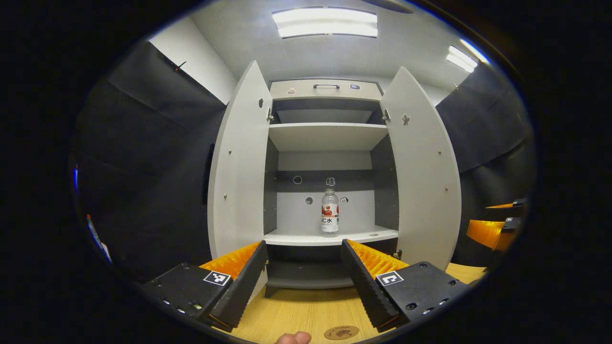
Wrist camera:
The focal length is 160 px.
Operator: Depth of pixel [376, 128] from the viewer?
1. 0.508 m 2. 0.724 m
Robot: 1
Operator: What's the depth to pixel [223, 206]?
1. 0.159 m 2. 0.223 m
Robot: 2
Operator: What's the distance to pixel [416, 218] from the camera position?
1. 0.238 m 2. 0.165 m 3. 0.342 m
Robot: 3
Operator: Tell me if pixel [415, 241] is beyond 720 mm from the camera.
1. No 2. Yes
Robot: 1
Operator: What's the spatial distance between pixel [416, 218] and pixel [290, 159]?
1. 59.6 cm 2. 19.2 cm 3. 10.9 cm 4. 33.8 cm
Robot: 1
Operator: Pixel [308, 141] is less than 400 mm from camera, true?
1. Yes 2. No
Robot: 2
